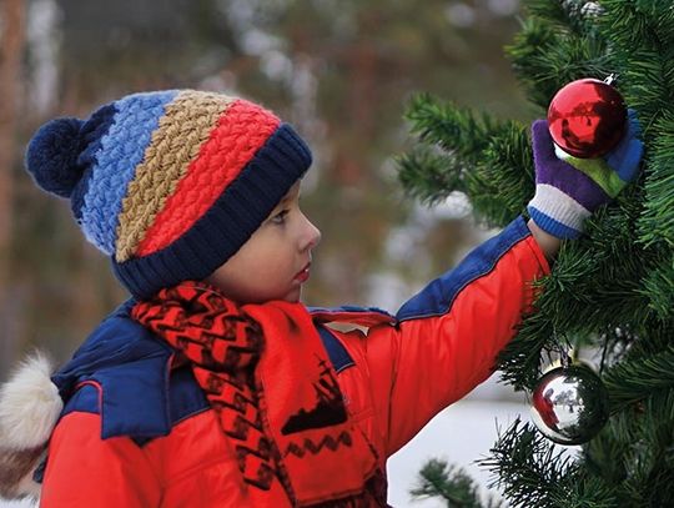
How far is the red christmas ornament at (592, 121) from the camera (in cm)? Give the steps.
Edge pixels: (587, 78), (587, 158)
True size ≈ 7.0 cm
Size in the image = 158 − 78 = 80 px
Focal length ≈ 2470 px
Depth = focal length × true size / size in the image = 2470 × 7.0 / 80 = 216.1 cm
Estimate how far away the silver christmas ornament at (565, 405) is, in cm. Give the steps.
Edge pixels: (569, 366), (569, 445)
True size ≈ 7.1 cm
Size in the image = 445 − 366 = 79 px
Depth = focal length × true size / size in the image = 2470 × 7.1 / 79 = 222.0 cm
